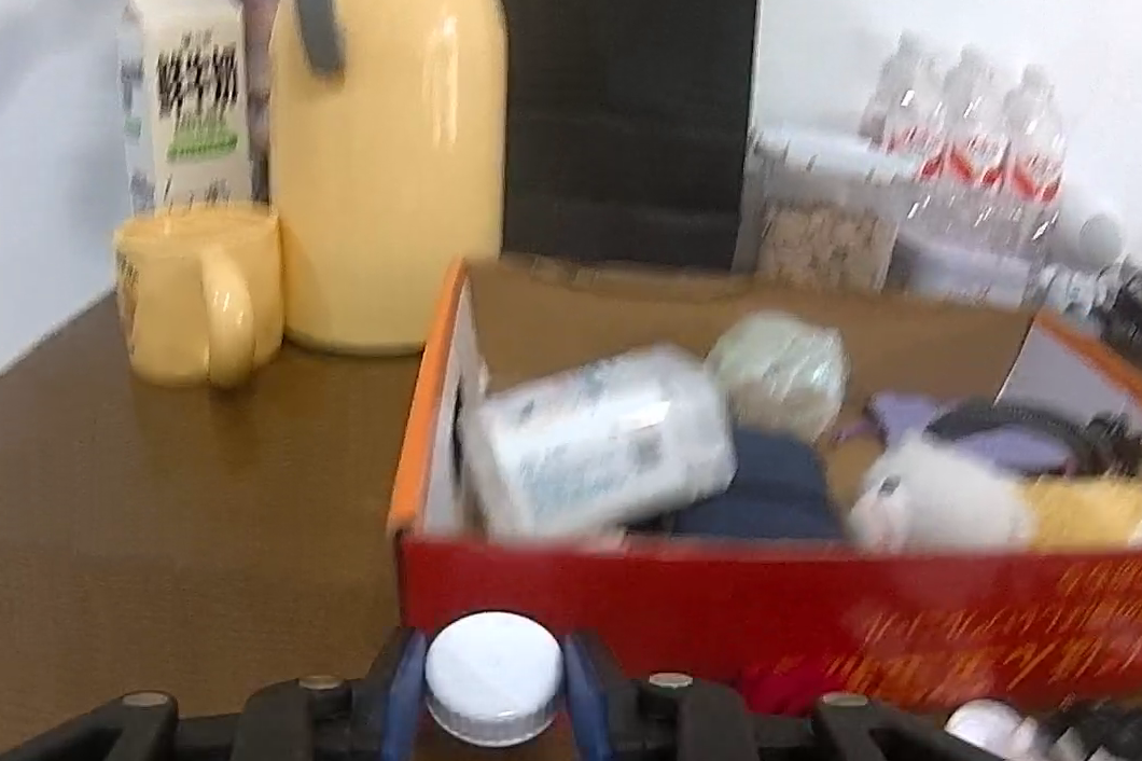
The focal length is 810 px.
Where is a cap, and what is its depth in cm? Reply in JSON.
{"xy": [493, 670], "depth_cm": 13.6}
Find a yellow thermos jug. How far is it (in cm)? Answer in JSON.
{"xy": [386, 47], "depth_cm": 37.1}
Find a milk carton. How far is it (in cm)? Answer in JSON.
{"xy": [182, 43], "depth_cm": 44.1}
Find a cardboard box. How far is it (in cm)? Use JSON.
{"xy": [793, 622], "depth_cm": 18.5}
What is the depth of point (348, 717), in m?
0.10
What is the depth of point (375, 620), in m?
0.26
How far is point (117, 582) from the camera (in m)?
0.26
